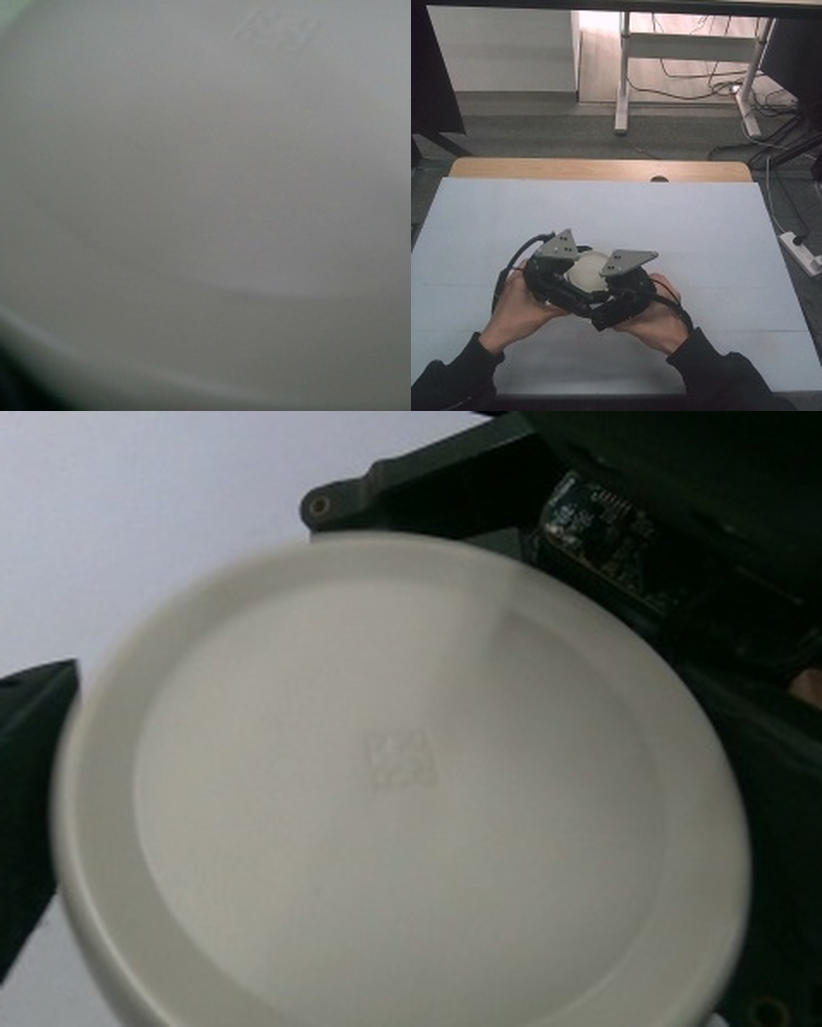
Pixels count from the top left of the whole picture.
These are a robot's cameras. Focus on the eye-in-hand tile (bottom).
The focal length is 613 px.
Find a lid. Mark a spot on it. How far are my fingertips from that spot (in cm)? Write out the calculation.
Where the fingertips would meet: at (361, 722), depth: about 10.8 cm
Lid: at (400, 803), depth: about 7.2 cm
Forward = object depth - fingertip depth = 7.2 - 10.8 = -3.6 cm
Right of the fingertips: about 0.3 cm
Down from the fingertips: about 1.1 cm
Total distance = sqrt(forward^2 + right^2 + down^2) = sqrt((-3.6)^2 + 0.3^2 + 1.1^2) = 3.8 cm
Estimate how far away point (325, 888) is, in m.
0.067
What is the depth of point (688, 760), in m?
0.075
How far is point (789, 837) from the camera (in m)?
0.068
